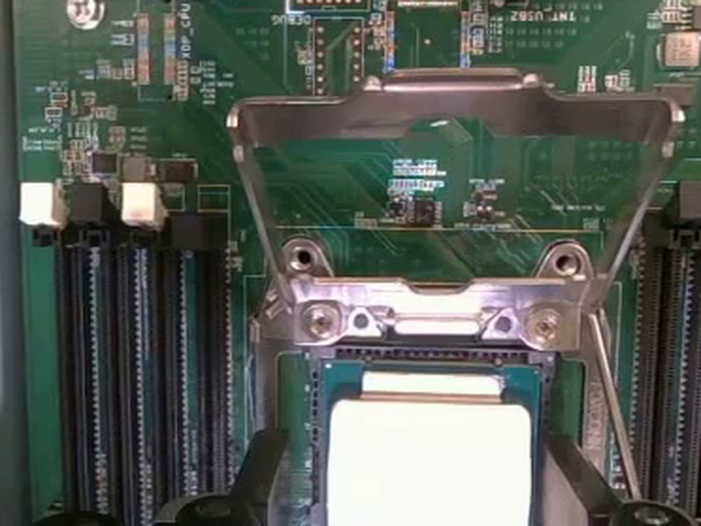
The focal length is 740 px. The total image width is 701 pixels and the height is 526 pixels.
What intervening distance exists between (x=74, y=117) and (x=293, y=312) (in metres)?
0.063

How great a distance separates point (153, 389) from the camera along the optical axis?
0.162 meters

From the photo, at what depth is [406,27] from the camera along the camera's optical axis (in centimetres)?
15.1

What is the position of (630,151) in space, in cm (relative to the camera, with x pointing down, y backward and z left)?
(-2.3, -15.1, -5.7)

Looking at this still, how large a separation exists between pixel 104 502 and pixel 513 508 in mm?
90

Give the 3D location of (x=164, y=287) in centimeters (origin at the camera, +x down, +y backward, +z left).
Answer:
(0.5, -15.9, 4.0)

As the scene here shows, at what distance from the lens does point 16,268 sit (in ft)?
0.525

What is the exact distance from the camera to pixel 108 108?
0.157 meters

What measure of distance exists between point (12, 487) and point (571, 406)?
0.124 metres

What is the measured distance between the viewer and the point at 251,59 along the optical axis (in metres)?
0.154

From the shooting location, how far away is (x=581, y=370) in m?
0.156

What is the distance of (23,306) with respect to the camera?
162 mm

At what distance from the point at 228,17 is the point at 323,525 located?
0.360 feet

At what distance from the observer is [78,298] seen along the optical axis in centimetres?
15.9
